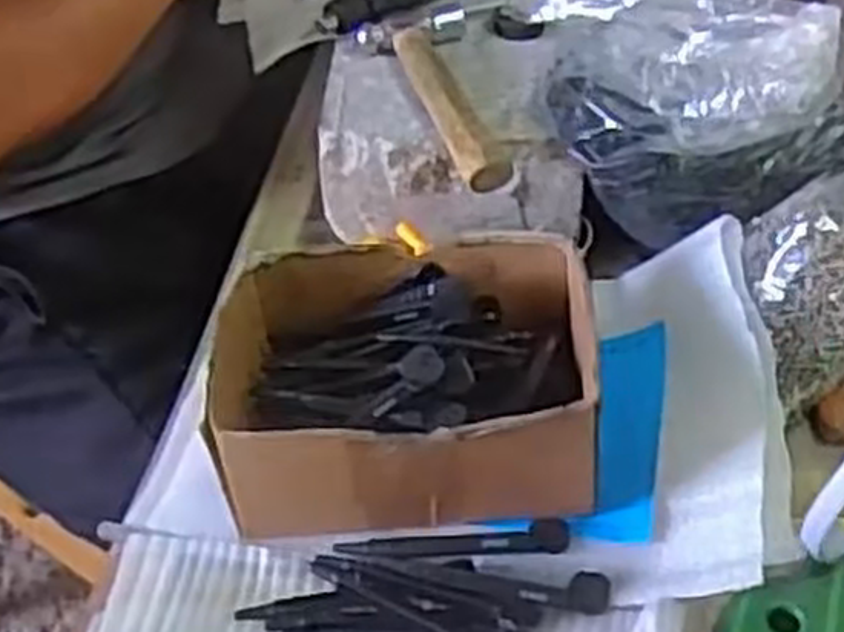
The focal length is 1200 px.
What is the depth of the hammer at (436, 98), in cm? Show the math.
Edges: (420, 17), (476, 193)
Real span across the line of sight ≈ 9.9 cm
Span in pixels = √((476 - 420)² + (193 - 17)²) = 185 px
Depth = focal length · real span / span in pixels = 1200 · 9.9 / 185 = 64.2 cm
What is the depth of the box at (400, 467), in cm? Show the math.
Edges: (207, 391), (600, 391)
Real span across the line of sight ≈ 17.9 cm
Span in pixels = 600 - 207 = 393 px
Depth = focal length · real span / span in pixels = 1200 · 17.9 / 393 = 54.7 cm
